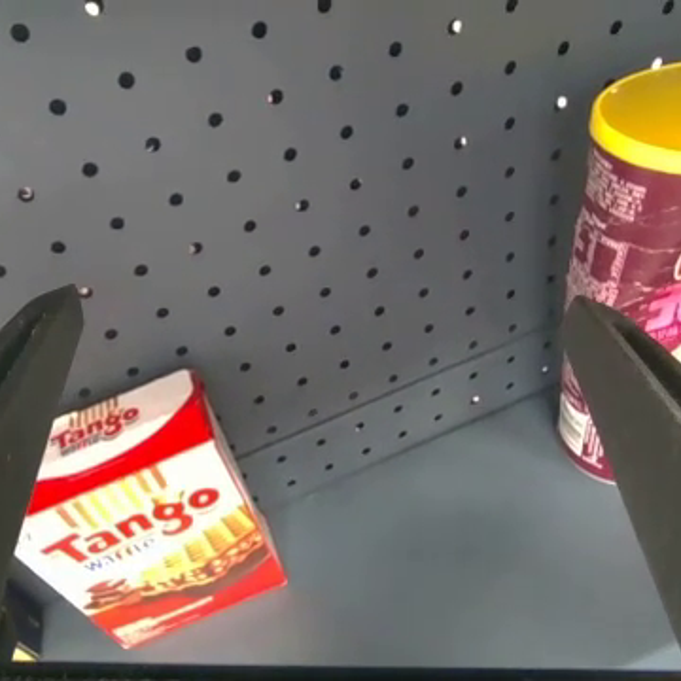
**How wide is the red-and-white wafer box located at (144,532), for grasping purposes? A rough figure will do. Reply in plain English.**
About 100 millimeters across.

**depth of the red-and-white wafer box located at (144,532)
A rough figure will do. Reply in plain English.**
It's about 281 millimeters away.

